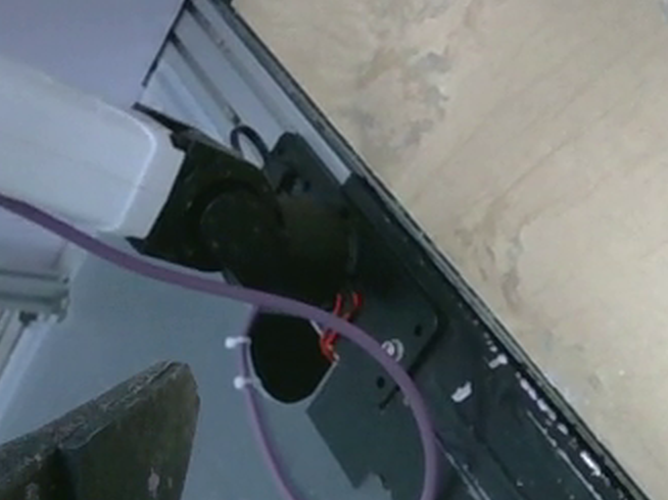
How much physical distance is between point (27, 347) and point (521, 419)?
0.567 m

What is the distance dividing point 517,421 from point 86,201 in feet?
0.764

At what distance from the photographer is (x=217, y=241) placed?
456 millimetres

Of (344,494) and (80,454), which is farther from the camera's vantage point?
(344,494)

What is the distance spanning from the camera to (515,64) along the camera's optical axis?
0.481 metres

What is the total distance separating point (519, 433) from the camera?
0.439 m

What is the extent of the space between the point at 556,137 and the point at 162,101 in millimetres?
391

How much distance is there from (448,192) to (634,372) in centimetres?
15.8

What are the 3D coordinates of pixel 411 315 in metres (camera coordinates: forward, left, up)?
(0.497, -0.045, -0.037)

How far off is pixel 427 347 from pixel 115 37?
0.397m

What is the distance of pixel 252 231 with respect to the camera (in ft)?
1.534

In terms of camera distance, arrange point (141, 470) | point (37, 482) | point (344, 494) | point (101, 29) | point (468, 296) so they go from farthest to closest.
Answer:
point (101, 29) → point (344, 494) → point (468, 296) → point (141, 470) → point (37, 482)

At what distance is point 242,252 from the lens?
46.8cm

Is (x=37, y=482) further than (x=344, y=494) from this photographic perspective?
No

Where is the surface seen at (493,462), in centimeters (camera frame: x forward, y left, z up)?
(44.8, -8.3, -11.0)

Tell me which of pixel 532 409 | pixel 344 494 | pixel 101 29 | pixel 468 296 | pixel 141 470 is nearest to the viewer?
pixel 141 470

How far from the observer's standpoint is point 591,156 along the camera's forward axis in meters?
0.434

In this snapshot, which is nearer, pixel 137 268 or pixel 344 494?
pixel 137 268

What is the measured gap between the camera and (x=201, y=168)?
448mm

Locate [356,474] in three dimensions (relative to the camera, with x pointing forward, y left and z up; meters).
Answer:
(0.516, -0.014, -0.132)

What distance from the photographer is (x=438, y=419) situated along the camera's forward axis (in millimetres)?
478

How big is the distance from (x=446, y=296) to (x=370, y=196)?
0.090m

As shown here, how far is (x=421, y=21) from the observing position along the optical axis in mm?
541
